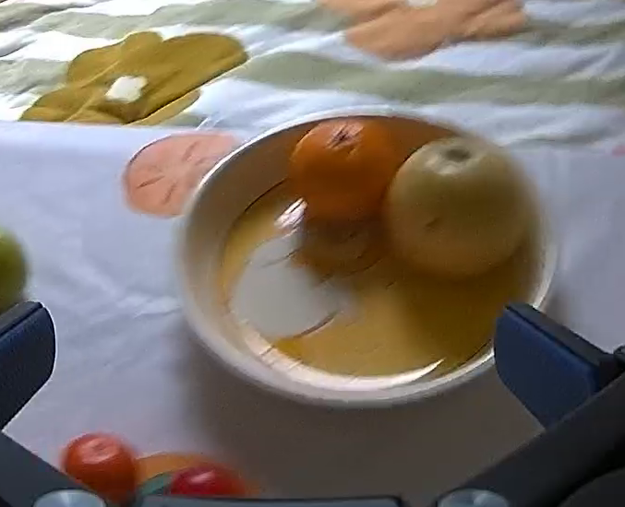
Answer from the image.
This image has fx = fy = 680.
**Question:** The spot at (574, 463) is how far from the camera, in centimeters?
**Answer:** It's about 7.0 centimeters away.

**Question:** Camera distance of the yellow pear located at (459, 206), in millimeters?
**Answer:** It's about 325 millimeters away.

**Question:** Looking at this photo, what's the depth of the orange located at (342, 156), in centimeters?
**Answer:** About 36.5 centimeters from the camera.

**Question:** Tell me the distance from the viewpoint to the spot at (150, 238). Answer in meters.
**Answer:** That's 0.408 meters.

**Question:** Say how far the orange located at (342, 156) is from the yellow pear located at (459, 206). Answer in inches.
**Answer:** Looks like 2.9 inches.

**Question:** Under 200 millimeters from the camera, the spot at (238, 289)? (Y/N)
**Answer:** N

